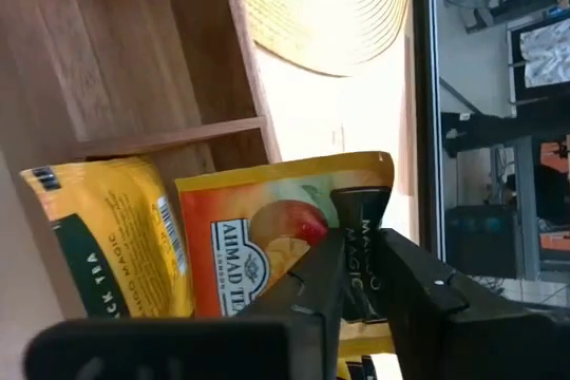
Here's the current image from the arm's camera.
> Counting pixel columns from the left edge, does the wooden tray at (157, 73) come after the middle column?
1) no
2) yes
1)
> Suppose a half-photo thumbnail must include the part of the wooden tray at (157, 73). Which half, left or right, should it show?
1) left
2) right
1)
